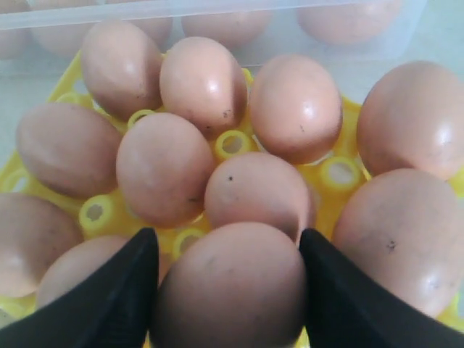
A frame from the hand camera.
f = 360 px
Okay so which is closer to the fingers, the brown egg at pixel (233, 293) or the box at pixel (40, 39)?
Answer:
the brown egg
